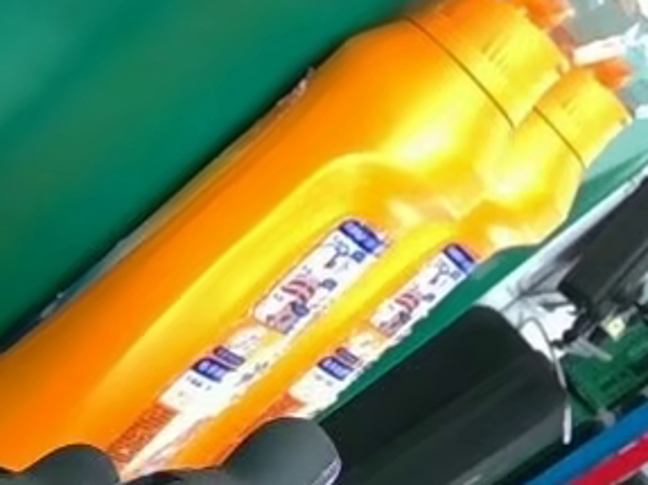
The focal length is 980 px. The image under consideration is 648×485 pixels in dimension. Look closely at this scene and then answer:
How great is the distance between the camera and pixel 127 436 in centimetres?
36.6

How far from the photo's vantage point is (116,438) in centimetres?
36.4

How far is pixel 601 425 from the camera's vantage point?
2.75m

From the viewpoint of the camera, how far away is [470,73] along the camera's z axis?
0.35m

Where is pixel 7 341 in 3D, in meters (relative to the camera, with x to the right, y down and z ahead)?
(-0.127, 0.040, 0.376)

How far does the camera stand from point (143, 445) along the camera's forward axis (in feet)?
1.24

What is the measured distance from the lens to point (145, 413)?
0.36m

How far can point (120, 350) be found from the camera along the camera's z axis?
347mm

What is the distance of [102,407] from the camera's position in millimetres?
352

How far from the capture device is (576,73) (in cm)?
44.2
